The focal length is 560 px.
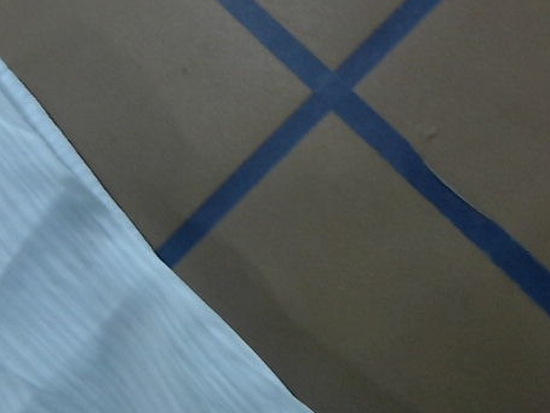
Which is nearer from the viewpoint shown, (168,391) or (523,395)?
(523,395)

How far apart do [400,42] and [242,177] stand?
74mm

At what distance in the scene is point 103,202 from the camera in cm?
21.8

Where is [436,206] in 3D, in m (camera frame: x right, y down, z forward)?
(0.054, 0.000, 0.190)

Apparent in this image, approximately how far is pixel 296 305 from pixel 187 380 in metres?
0.046

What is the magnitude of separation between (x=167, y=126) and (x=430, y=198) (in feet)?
0.345

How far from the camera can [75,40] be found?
245 mm

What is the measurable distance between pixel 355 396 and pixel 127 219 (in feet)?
0.350

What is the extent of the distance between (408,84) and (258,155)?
59mm

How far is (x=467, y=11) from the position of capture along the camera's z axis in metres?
0.198

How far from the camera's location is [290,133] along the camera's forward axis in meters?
0.209

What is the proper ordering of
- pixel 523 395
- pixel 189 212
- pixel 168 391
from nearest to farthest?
pixel 523 395 → pixel 168 391 → pixel 189 212

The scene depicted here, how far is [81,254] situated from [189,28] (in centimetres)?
10.1

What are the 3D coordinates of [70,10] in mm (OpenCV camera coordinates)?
(-91, -87, 248)

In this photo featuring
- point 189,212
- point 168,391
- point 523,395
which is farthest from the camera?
point 189,212

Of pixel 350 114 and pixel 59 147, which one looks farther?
pixel 59 147

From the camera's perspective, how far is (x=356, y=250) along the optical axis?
0.639ft

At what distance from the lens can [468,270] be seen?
7.24 inches

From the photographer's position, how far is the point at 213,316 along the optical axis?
0.195 metres

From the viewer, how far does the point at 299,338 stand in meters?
0.194

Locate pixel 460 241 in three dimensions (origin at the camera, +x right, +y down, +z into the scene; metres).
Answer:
(0.061, 0.012, 0.186)

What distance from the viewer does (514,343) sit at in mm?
177

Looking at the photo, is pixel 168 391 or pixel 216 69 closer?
pixel 168 391
